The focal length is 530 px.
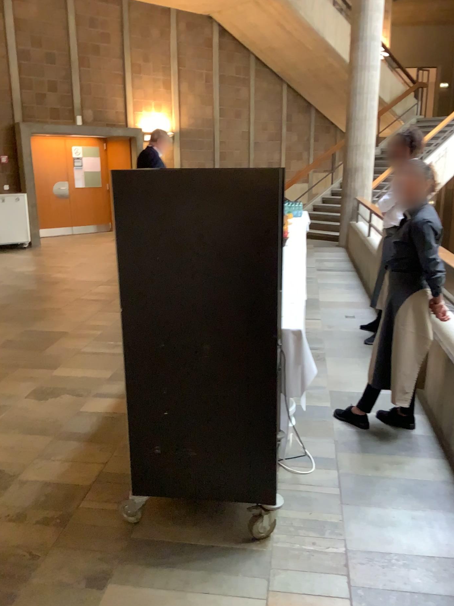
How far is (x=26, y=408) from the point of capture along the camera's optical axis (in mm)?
3428

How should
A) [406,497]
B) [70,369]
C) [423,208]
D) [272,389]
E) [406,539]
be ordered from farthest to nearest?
[70,369] > [423,208] > [406,497] > [406,539] > [272,389]

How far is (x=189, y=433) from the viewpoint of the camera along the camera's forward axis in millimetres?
2167

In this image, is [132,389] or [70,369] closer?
[132,389]

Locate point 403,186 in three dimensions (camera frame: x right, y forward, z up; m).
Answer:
(0.94, 2.81, 0.62)

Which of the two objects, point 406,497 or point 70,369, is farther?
point 70,369

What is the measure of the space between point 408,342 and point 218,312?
4.50 ft

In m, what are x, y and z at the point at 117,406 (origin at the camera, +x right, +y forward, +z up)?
(-0.72, 3.46, -0.68)

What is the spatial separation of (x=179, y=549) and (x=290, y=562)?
0.45 metres

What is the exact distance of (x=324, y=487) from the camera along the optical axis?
257 cm

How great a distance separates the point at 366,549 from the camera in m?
2.16

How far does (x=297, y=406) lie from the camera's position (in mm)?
3307

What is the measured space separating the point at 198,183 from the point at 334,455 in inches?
67.6

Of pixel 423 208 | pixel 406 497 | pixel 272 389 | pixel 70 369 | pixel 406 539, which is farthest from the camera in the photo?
pixel 70 369

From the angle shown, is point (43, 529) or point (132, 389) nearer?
point (132, 389)

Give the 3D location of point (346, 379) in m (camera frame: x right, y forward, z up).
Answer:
(0.88, 3.85, -0.56)

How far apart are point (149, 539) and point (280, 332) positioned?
1.05 metres

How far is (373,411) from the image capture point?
3195 mm

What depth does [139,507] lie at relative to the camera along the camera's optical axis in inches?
92.4

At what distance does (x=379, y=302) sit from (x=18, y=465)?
2148mm

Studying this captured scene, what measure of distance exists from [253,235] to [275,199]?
155 mm

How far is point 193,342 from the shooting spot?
6.75 ft

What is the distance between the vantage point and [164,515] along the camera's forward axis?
2378mm
